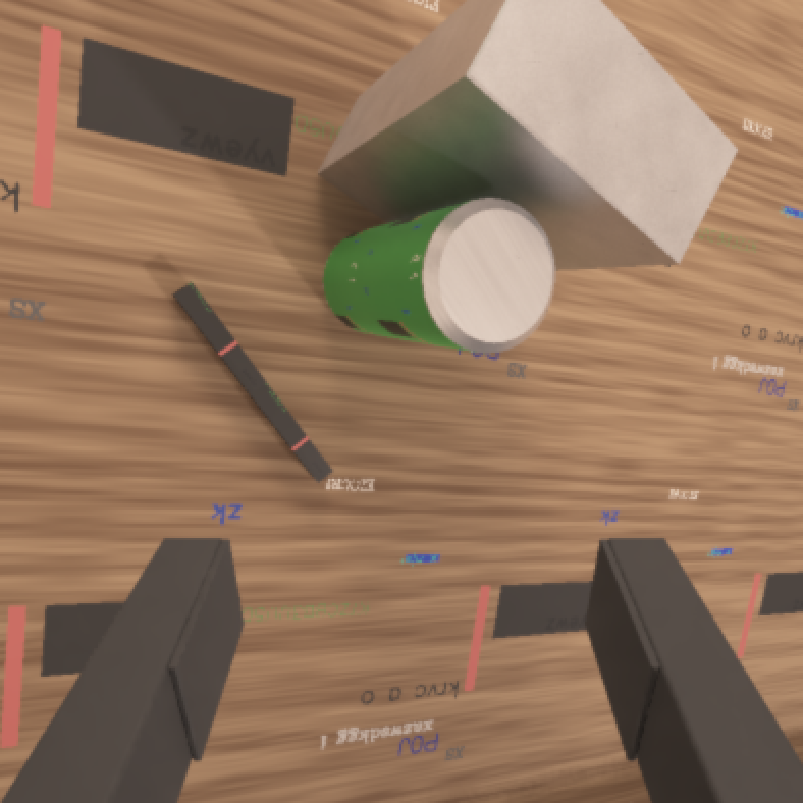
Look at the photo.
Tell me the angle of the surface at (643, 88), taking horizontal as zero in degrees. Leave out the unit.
0

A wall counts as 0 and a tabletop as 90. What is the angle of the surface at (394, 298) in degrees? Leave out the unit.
0

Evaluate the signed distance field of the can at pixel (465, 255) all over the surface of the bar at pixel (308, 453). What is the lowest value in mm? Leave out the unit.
50

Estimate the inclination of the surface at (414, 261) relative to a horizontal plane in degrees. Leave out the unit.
89

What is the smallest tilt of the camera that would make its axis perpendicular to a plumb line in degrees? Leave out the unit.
66

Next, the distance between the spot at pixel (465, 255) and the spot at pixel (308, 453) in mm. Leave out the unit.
152

